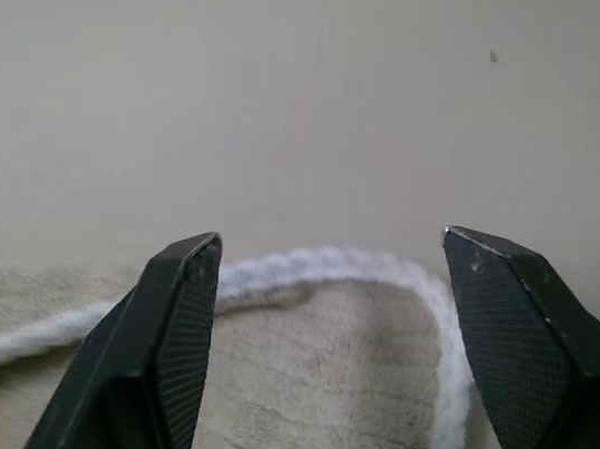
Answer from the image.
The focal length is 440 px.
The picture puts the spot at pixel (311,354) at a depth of 14 cm.
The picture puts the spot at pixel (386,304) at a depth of 15 cm.
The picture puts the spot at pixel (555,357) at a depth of 6 cm.
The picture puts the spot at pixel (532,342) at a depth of 7 cm.
